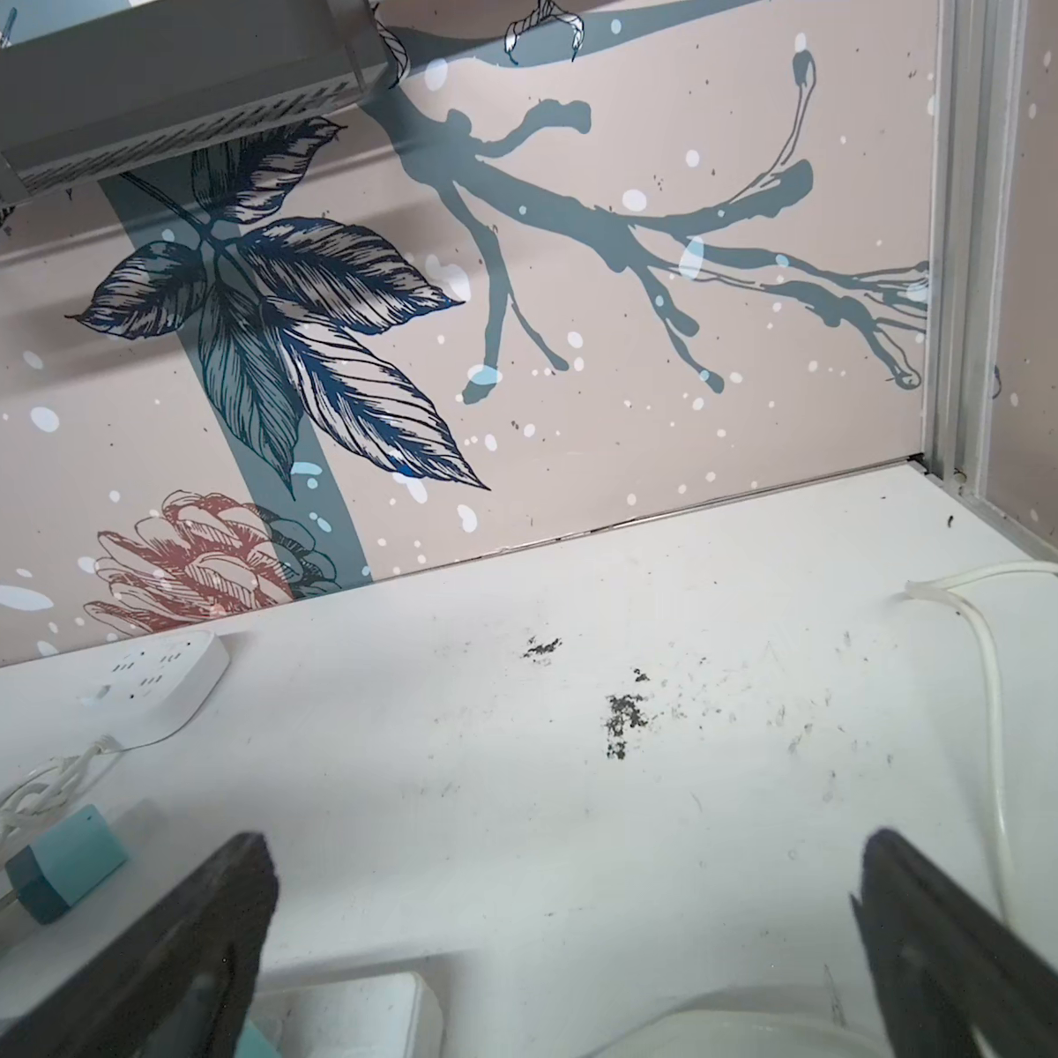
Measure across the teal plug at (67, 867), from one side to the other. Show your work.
True size ≈ 4.3 cm
Edges: (41, 834), (88, 893)
Apparent size = √((88 − 41)² + (893 − 834)²) = 75 px
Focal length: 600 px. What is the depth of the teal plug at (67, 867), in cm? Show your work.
Depth = focal length × true size / apparent size = 600 × 4.3 / 75 = 34.4 cm
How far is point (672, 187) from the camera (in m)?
0.48
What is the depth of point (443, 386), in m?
0.54
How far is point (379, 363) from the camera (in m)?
0.53
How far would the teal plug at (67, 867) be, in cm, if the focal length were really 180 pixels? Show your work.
Depth = focal length × true size / apparent size = 180 × 4.3 / 75 = 10.3 cm
